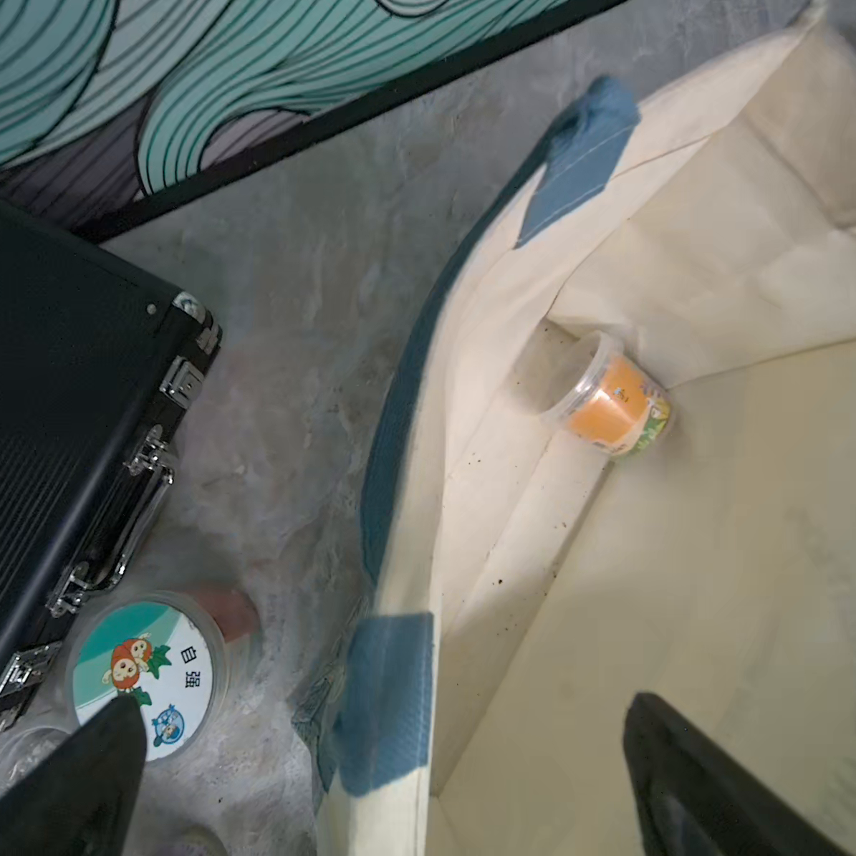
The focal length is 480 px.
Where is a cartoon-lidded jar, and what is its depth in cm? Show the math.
Position in the image: (160, 652)
Edges: (94, 626), (226, 692)
Size in the image = sqrt((226 - 94)^2 + (692 - 626)^2) = 148 px
Actual size: about 7.8 cm
Depth = focal length * actual size / size in the image = 480 * 7.8 / 148 = 25.3 cm
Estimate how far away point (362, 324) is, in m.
0.38
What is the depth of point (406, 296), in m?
0.38
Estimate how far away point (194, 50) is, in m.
0.35
